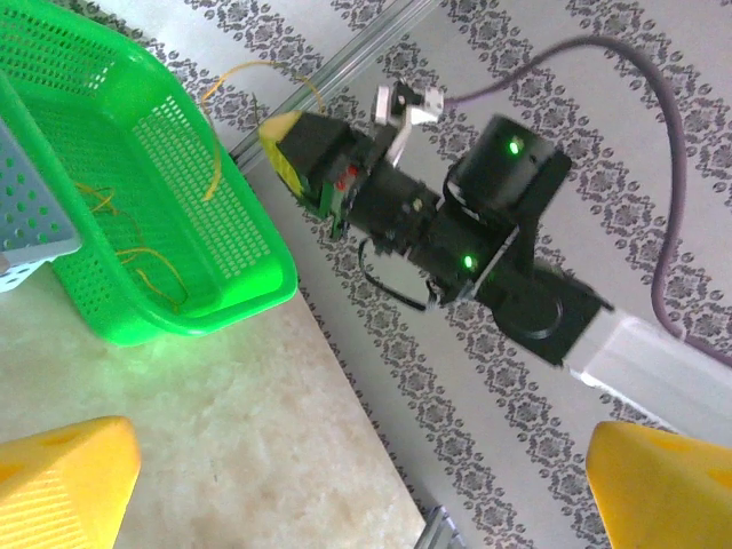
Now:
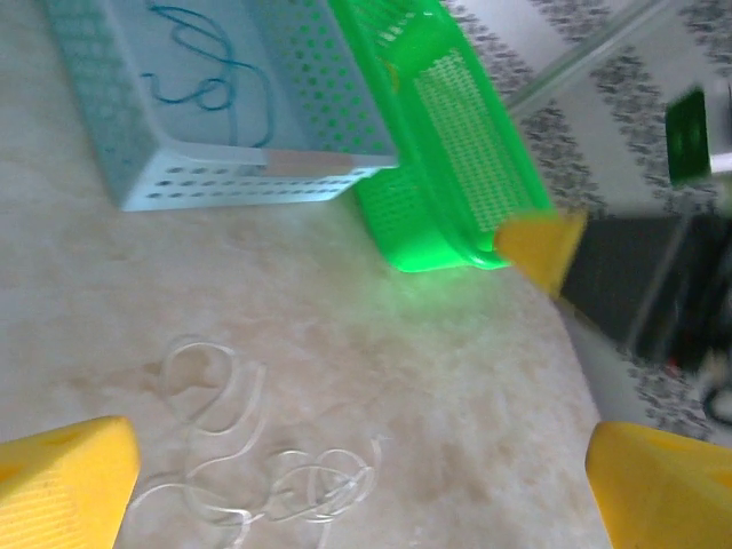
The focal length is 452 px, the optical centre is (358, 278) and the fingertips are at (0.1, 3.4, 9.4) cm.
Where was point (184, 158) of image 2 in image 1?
out of view
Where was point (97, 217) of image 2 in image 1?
out of view
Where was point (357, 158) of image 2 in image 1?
[15, 254]
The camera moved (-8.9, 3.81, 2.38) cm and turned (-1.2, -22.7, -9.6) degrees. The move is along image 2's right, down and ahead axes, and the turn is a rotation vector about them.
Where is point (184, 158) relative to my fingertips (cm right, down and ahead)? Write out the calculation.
In image 1: out of view, so can't triangulate
Depth ≈ 22.5 cm
Right of the camera = (x - centre x) × depth / focal length = (184 - 358) × 22.5 / 452 = -8.7 cm
Down from the camera = (y - centre y) × depth / focal length = (158 - 278) × 22.5 / 452 = -6.0 cm
Offset = (right, down, depth) - fingertips = (-8.7, -6.0, 22.5) - (0.1, 3.4, 9.4) = (-8.8, -9.4, 13.1) cm
Between the fingers? no
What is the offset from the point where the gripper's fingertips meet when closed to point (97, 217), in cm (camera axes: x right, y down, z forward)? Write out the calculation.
In image 1: out of view, so can't triangulate
Depth ≈ 26.5 cm
Right of the camera ≈ -15.5 cm
Down from the camera ≈ -3.6 cm
Offset = (right, down, depth) - fingertips = (-15.5, -3.6, 26.5) - (0.1, 3.4, 9.4) = (-15.6, -7.0, 17.1) cm
Between the fingers? no
